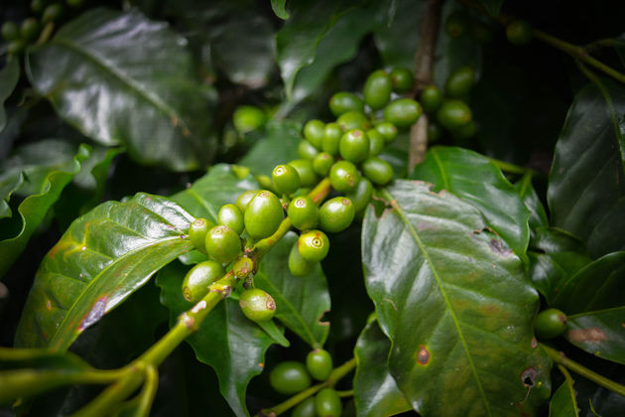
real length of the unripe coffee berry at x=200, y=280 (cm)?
approximately 1.4cm
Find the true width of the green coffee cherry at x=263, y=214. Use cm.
approximately 1.1cm
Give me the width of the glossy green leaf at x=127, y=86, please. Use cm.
approximately 6.4cm
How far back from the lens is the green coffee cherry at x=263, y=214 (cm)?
approximately 16.5cm
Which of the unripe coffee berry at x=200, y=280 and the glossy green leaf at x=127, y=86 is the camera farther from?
the glossy green leaf
